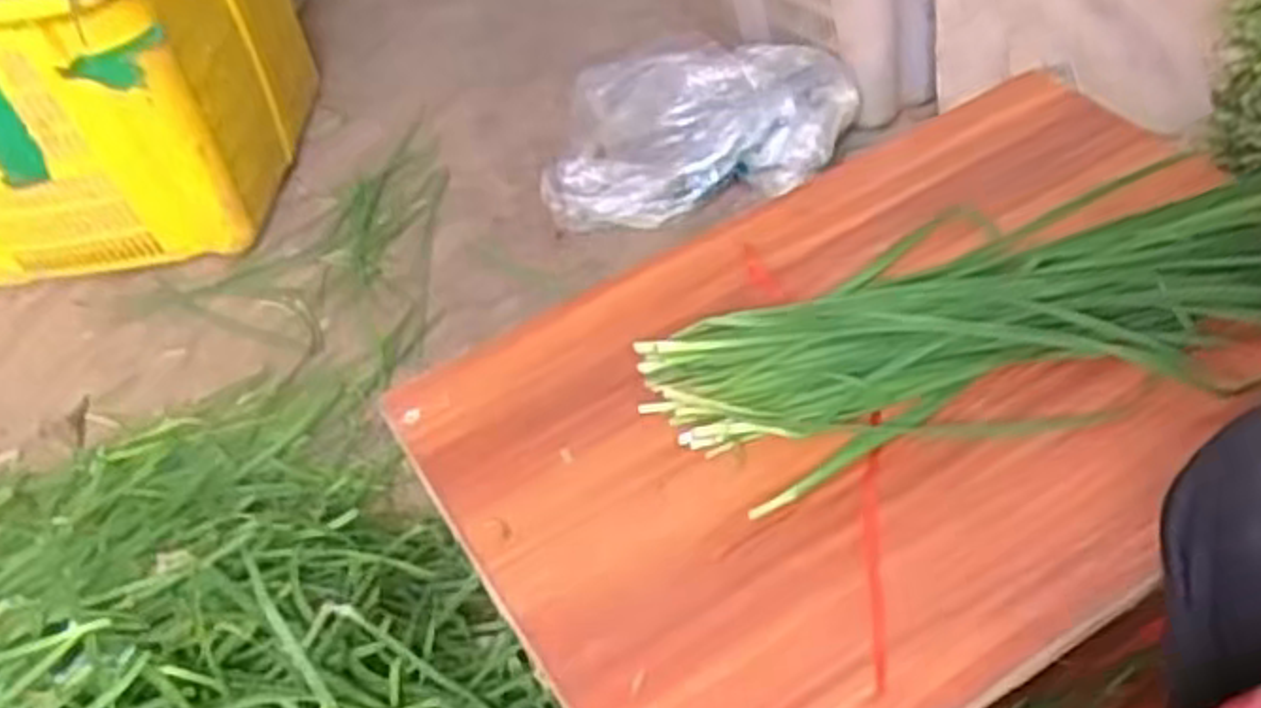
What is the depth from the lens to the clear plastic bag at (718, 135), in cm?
132.4
